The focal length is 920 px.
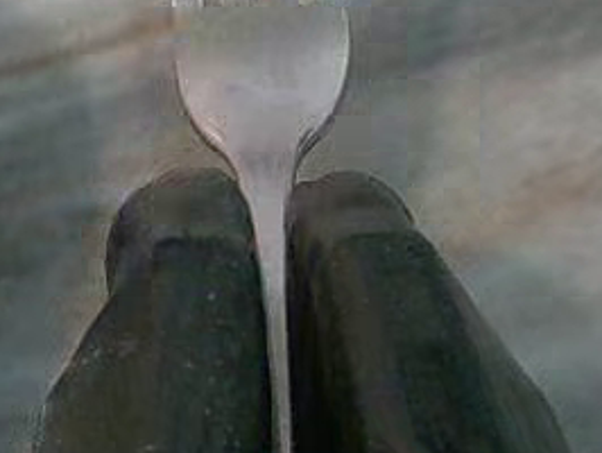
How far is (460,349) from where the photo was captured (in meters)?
0.074

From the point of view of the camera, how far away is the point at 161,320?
68 mm

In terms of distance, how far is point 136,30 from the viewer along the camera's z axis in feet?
0.502

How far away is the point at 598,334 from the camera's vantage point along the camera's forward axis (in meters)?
0.103

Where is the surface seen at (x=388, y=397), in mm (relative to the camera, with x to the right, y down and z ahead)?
(6, 12, 66)

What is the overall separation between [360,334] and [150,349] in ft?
0.055

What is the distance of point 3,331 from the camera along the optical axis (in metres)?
0.127

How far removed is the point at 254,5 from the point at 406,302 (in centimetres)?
6.4

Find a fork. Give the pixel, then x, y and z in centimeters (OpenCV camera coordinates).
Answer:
(263,71), at (-0.5, -2.1, 12.0)

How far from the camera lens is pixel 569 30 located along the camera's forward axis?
0.127m

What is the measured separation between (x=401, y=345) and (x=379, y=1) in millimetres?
81

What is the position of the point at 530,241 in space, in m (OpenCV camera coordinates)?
(0.026, 0.002, 0.112)

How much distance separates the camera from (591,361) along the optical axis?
0.102m

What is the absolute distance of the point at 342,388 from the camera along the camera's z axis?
0.069m

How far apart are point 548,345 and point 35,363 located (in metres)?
0.066
